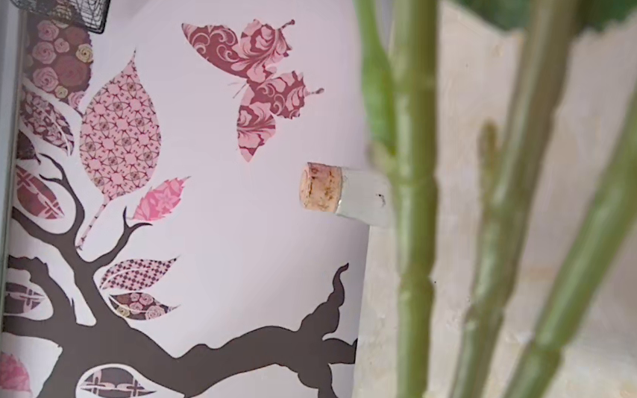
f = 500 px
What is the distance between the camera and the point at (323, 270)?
0.730 m.
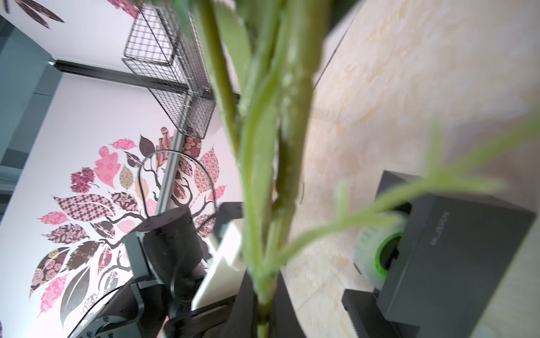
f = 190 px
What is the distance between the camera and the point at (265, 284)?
0.068 m.
